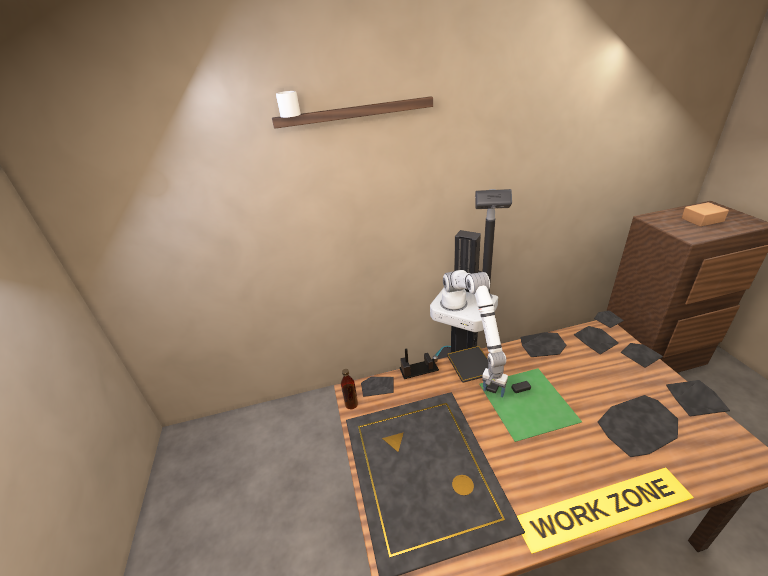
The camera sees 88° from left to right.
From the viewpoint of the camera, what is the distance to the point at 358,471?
1.70 meters

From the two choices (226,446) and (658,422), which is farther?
(226,446)

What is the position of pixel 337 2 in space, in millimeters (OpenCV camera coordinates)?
(-218, -1339, 1858)

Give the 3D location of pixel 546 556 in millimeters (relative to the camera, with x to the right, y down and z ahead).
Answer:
(568, 939, 1385)

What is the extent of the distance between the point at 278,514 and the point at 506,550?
1.46 meters

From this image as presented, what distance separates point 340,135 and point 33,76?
1.37 meters

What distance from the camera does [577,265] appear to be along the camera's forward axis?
312.0 cm

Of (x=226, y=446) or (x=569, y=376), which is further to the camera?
(x=226, y=446)

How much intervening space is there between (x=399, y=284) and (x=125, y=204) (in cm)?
168.4

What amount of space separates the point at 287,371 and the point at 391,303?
0.93m

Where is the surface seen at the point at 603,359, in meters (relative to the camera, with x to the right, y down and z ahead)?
(1.179, 0.384, 2.126)

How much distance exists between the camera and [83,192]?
2009mm

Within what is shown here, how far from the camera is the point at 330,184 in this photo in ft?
7.54

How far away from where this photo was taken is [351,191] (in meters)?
2.35

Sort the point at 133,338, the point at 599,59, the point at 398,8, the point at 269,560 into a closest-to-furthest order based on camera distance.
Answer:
the point at 398,8
the point at 269,560
the point at 599,59
the point at 133,338

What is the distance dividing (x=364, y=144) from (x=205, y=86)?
2.728 ft

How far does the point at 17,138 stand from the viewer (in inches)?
71.95

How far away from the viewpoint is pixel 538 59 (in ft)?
7.29

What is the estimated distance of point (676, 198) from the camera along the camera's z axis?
118.54 inches

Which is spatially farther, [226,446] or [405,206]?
[226,446]

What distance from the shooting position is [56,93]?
5.832 ft

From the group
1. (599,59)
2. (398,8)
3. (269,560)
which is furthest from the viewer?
(599,59)

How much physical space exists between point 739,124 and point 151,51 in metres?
3.56
